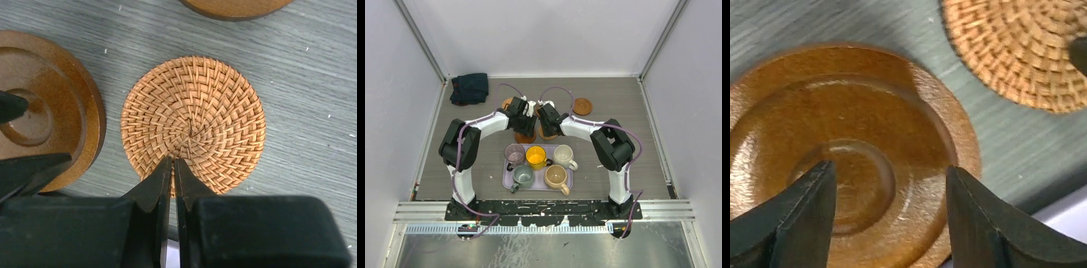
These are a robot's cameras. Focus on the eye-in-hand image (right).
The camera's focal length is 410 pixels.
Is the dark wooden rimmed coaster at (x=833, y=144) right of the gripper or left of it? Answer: left
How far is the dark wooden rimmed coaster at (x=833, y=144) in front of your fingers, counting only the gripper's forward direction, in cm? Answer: 0.7 centimetres
